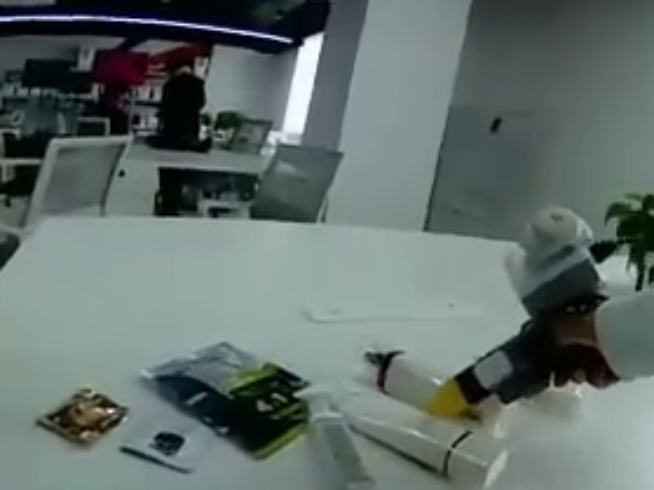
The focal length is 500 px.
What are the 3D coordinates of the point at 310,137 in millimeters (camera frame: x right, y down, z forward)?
(-131, -760, 3433)

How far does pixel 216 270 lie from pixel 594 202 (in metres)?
2.757

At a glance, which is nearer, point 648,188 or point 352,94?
point 648,188

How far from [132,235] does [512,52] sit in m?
3.565

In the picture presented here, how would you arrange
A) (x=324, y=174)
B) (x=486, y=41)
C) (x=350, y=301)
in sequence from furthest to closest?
(x=486, y=41), (x=324, y=174), (x=350, y=301)

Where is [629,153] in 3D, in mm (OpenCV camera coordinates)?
(1795, -622, 2562)

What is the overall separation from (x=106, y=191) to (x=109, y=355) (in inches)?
62.84

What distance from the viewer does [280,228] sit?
1114 millimetres

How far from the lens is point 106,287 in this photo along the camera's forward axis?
0.631 meters

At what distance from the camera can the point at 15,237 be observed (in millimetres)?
1526

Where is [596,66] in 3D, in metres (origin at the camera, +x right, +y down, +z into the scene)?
(1.727, -1.271, 2.808)

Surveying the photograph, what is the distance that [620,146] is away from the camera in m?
2.626

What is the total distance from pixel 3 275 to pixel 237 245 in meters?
0.448

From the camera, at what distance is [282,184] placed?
2.417 m

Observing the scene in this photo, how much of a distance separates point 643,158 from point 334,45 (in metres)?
2.136

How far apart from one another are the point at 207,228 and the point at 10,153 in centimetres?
188.1

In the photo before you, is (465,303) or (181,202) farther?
(181,202)

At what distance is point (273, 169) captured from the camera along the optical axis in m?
2.476

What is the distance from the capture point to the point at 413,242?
1.173 m

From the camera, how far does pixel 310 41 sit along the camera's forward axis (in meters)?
5.629

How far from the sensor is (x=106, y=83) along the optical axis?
14.833ft

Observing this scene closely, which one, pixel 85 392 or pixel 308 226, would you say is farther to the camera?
pixel 308 226

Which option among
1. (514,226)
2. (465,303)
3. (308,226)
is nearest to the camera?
(465,303)
